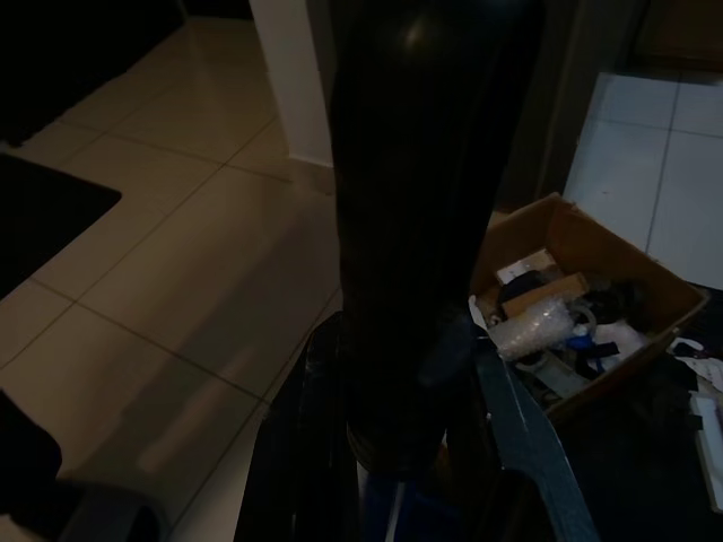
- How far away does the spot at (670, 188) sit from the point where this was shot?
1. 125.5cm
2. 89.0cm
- 2
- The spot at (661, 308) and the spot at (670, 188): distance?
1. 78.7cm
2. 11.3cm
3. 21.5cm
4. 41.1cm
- 4
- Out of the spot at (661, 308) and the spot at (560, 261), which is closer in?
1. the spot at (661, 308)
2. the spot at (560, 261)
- 1
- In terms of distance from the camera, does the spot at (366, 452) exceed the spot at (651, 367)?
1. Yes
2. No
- 2
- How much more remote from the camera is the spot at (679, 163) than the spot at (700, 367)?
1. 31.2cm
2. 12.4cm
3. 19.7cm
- 1
